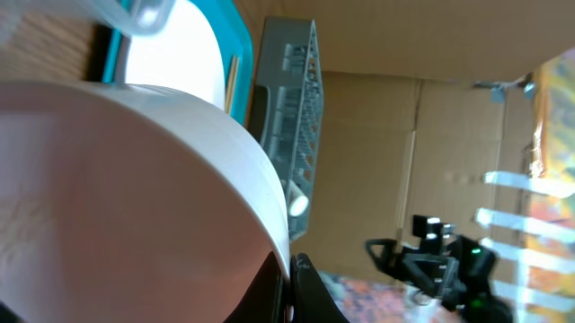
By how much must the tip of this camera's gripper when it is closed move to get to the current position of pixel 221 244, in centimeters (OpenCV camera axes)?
(-3.0, 0.4, 4.0)

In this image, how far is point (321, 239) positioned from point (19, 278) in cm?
107.5

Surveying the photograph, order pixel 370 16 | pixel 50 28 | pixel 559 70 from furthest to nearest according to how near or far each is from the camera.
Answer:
pixel 559 70, pixel 370 16, pixel 50 28

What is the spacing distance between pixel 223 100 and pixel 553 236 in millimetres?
1244

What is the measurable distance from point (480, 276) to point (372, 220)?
60.0 centimetres

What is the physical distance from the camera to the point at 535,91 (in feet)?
3.525

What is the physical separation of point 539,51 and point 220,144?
1.125 meters

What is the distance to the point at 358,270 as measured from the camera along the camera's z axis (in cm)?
110.4

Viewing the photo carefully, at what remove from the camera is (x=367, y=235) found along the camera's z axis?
1111 millimetres

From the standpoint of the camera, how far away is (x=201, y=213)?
13.2 cm

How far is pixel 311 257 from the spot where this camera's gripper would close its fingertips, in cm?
109.0

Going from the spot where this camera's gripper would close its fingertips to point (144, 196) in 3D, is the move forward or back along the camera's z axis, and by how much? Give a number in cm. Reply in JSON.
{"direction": "forward", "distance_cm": 4.1}

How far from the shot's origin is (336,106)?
1.170 meters

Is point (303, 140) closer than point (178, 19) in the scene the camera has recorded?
No

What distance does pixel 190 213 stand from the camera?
135mm

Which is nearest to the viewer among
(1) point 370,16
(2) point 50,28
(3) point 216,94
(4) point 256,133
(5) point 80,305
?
(5) point 80,305

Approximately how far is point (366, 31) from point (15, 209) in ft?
2.950

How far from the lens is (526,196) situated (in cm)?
103.9

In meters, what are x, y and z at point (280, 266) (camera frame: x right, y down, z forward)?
(-0.002, 0.028, 0.078)

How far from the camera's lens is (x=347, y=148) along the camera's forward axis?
3.774ft

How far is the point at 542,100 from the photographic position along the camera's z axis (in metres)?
1.067

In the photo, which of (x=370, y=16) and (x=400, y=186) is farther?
(x=400, y=186)

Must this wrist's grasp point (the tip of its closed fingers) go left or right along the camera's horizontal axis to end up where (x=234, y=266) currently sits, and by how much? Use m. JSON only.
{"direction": "left", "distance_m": 0.024}

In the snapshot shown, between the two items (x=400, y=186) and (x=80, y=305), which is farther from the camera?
(x=400, y=186)

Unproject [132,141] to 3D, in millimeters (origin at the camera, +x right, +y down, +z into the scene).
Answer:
(-64, -9, 119)

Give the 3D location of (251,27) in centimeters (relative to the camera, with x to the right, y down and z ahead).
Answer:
(-7.0, -25.4, 54.7)

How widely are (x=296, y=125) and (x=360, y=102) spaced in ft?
2.136
